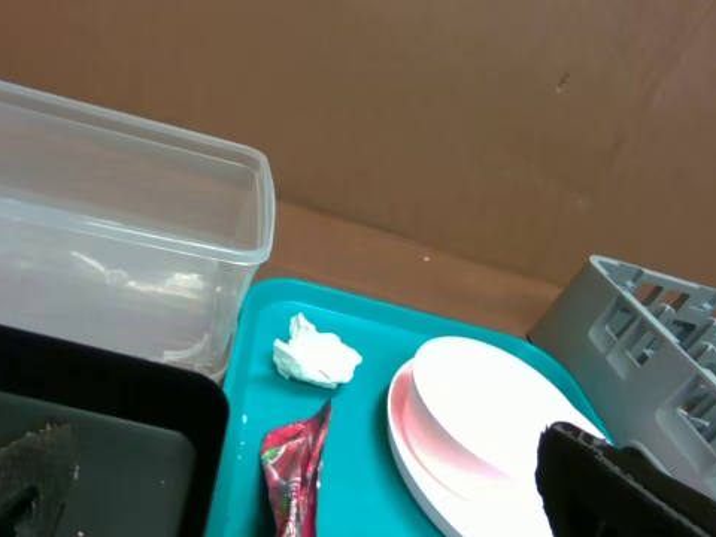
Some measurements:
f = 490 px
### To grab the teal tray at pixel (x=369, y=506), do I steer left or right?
right

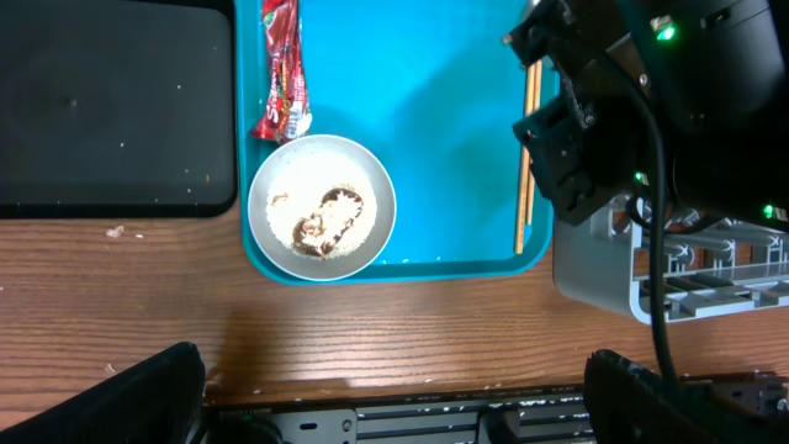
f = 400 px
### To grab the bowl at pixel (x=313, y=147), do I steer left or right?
left

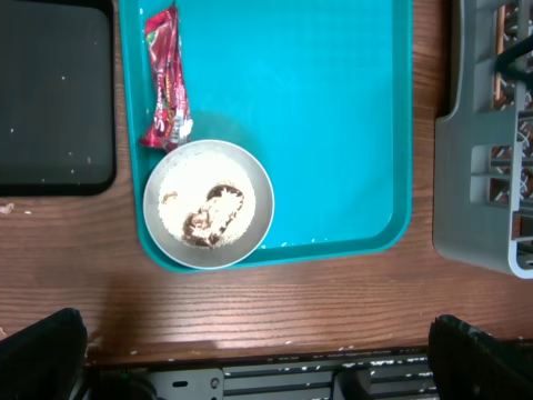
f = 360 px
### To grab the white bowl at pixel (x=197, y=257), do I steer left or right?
left

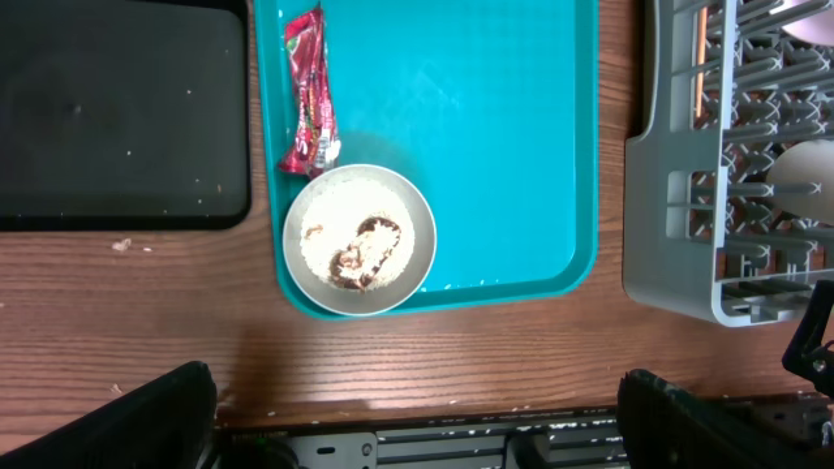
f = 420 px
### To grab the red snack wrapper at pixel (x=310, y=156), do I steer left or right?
left

